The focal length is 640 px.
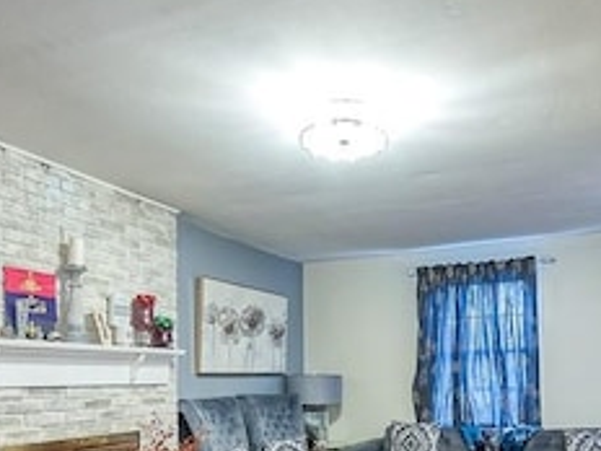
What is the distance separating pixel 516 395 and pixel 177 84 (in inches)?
160

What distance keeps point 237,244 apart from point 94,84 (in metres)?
3.03

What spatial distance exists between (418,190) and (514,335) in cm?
210

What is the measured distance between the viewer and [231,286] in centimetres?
542

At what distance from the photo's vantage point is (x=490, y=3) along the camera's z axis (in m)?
2.12

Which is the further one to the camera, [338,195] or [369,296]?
[369,296]

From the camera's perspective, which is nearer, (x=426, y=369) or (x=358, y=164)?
(x=358, y=164)

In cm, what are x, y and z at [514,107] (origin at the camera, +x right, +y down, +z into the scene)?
(94, -48, 288)

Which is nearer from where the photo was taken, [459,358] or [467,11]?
[467,11]

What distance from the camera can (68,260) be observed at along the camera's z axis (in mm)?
3684

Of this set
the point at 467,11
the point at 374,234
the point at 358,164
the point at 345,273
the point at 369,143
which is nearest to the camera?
the point at 467,11

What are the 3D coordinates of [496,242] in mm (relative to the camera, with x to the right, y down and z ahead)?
(1783, 195, 5749)

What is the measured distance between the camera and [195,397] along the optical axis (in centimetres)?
477

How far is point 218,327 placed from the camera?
204 inches

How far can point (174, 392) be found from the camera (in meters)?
4.36

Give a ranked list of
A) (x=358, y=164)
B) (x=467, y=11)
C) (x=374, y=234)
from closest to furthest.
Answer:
(x=467, y=11) < (x=358, y=164) < (x=374, y=234)

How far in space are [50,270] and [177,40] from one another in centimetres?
184

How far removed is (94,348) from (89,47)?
183 cm

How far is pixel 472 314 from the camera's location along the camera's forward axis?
5.64 m

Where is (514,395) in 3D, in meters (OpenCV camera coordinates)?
(1.89, 1.51, 5.32)

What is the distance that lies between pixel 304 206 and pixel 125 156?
1.33m

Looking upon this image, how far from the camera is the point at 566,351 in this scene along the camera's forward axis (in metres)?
5.29

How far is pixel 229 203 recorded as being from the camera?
4.47 metres
